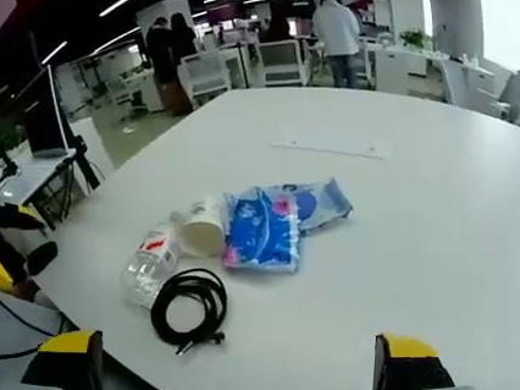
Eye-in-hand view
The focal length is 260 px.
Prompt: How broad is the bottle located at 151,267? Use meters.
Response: roughly 0.062 meters

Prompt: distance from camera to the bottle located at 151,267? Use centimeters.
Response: 35.6 centimeters or so.

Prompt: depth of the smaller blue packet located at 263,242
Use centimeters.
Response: It's 35.8 centimeters away.

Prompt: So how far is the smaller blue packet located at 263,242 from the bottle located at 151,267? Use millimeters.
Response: Estimated: 164 millimeters.

